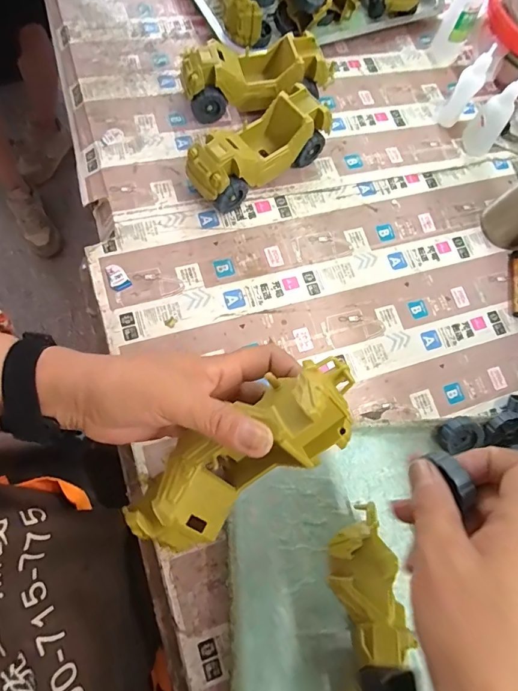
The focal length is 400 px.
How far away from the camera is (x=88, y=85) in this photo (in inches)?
18.80

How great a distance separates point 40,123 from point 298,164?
109.2 cm

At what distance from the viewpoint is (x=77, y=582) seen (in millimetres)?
306

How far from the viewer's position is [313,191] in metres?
0.46

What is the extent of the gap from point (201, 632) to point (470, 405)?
1.069 ft

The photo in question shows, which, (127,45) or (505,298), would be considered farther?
(127,45)

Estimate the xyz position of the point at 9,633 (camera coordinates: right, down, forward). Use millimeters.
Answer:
(-154, 178, 249)

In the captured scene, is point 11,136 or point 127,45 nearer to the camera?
point 127,45

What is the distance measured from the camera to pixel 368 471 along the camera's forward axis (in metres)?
0.37

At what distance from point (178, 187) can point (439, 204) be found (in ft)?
1.00

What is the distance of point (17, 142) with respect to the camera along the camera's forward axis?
1370 mm

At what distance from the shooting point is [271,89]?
0.46 meters

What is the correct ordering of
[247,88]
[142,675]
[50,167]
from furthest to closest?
[50,167] > [247,88] > [142,675]

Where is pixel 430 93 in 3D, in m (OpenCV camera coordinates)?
(0.232, -0.340, 0.545)

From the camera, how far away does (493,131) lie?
484mm

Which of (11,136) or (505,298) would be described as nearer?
(505,298)

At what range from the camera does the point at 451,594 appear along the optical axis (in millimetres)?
192

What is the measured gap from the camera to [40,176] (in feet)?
4.11

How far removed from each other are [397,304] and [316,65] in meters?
0.28

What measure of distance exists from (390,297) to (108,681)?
0.42 meters

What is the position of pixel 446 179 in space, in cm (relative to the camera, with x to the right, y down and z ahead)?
(22.8, -20.3, 49.3)

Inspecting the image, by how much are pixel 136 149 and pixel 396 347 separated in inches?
14.10

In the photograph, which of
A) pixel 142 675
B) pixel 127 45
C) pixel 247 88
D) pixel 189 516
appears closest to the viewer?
pixel 189 516
